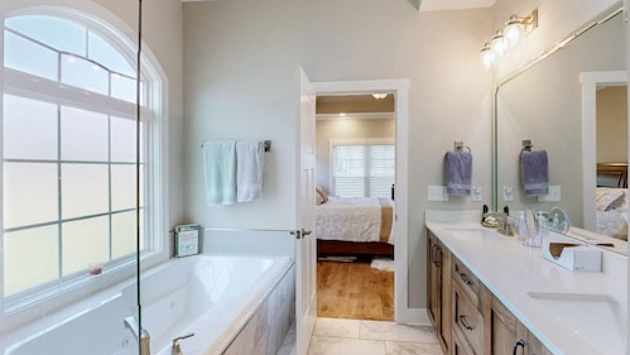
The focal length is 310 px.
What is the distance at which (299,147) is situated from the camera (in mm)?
1994

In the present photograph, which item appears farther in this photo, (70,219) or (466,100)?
(466,100)

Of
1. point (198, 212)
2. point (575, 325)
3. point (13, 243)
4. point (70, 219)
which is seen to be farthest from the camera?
point (198, 212)

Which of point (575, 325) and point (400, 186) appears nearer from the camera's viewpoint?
point (575, 325)

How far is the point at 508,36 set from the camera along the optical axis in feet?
6.61

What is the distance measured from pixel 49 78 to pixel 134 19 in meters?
0.79

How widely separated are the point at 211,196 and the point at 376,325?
176cm

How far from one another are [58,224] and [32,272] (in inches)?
10.2

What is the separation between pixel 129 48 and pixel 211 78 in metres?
0.67

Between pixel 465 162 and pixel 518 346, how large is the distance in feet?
5.45

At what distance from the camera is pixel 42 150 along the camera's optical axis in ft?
5.61

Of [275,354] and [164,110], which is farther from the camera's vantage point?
[164,110]

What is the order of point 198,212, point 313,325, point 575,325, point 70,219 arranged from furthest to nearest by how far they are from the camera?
point 198,212 → point 313,325 → point 70,219 → point 575,325

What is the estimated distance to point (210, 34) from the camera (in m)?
2.76

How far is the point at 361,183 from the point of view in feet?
22.0

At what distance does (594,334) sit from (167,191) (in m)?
2.76

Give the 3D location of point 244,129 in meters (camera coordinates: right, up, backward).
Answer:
(-0.62, 0.43, -2.75)

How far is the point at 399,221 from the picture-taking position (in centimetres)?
256

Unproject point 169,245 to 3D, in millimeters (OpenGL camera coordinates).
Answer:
(-1221, -574, -2673)

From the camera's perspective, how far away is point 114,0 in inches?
82.7

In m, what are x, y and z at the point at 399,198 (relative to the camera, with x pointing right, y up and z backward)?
(0.72, -0.18, -2.55)

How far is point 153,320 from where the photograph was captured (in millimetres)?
2194

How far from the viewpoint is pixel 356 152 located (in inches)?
265
